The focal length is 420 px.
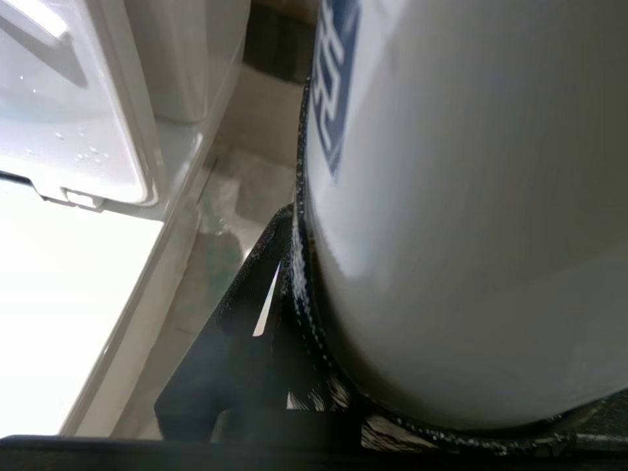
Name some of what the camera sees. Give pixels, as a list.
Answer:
- white bottle (519, 197)

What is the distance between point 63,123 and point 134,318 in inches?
6.89

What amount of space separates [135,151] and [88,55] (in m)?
0.070

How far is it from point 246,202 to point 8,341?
56.1 centimetres

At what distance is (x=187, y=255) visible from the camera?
0.791m

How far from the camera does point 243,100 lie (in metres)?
0.740

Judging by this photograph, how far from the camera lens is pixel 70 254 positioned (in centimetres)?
35.2

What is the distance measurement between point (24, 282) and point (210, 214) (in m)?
0.503

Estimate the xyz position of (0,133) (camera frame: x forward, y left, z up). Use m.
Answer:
(0.297, 0.209, 0.068)

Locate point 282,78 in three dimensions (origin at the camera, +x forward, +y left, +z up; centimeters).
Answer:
(64.3, 4.6, 23.9)

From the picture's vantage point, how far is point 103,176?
1.035 feet

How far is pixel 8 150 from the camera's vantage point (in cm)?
31.2

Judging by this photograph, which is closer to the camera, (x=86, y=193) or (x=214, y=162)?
(x=86, y=193)

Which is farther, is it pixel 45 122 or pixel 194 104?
pixel 194 104

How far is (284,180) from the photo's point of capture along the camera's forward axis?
0.889 metres

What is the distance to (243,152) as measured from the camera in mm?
881

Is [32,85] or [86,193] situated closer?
[32,85]

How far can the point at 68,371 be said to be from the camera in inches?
12.82
